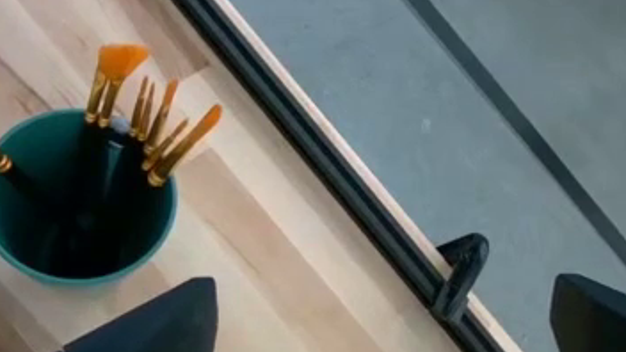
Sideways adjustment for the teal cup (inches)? 6.2 inches to the left or so.
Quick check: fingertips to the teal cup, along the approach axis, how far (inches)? Around 6.9 inches to go.
